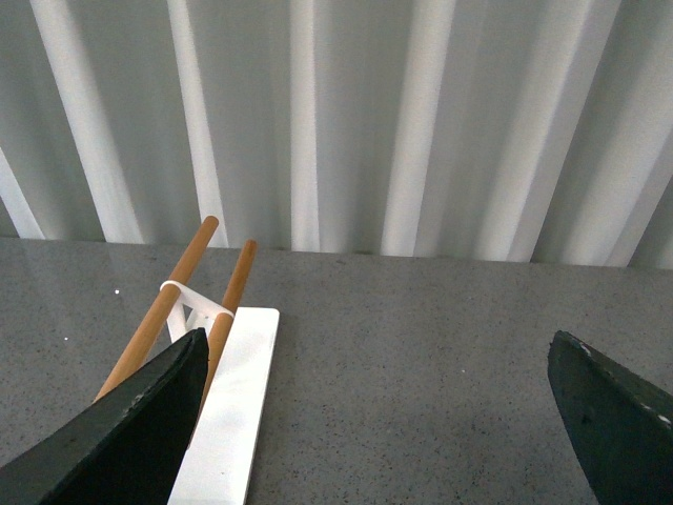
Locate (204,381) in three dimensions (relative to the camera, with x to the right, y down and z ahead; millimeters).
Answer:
(-31, 29, 99)

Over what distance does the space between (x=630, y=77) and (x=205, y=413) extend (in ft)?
2.11

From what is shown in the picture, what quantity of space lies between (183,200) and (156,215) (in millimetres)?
50

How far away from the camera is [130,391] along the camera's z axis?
75 millimetres

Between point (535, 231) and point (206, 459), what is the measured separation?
0.56 metres

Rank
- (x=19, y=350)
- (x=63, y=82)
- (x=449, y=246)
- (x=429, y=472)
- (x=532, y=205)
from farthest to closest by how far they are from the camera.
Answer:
1. (x=449, y=246)
2. (x=532, y=205)
3. (x=63, y=82)
4. (x=19, y=350)
5. (x=429, y=472)

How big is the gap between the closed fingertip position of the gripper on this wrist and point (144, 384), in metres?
0.05

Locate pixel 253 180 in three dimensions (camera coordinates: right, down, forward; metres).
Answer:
(-0.124, -0.117, 0.629)

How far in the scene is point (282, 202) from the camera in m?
0.66

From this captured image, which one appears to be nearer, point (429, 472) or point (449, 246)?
point (429, 472)

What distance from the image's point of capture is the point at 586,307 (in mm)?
576

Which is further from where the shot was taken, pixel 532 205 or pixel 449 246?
pixel 449 246

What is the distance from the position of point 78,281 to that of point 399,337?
45.2cm

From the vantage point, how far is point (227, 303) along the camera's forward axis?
36.9 cm

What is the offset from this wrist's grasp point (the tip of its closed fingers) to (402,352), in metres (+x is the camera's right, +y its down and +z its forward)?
(0.067, 0.087, 0.383)

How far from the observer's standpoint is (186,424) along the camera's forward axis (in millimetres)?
89

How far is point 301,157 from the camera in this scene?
1.920 feet

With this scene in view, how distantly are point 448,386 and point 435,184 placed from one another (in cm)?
29.6

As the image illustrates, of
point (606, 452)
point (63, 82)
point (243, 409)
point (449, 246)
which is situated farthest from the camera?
point (449, 246)

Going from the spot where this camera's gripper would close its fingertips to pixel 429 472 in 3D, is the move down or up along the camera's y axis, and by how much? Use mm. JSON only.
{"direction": "down", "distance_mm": 163}

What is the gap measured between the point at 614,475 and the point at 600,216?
649 mm

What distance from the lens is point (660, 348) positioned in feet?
1.66

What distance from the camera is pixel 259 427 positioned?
0.39m

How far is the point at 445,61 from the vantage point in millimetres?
510

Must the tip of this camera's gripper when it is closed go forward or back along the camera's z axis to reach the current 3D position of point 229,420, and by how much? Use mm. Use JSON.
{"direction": "forward", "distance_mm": 291}

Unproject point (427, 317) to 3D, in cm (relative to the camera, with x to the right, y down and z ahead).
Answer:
(11.8, 7.6, 54.3)

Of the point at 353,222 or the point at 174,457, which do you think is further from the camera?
the point at 353,222
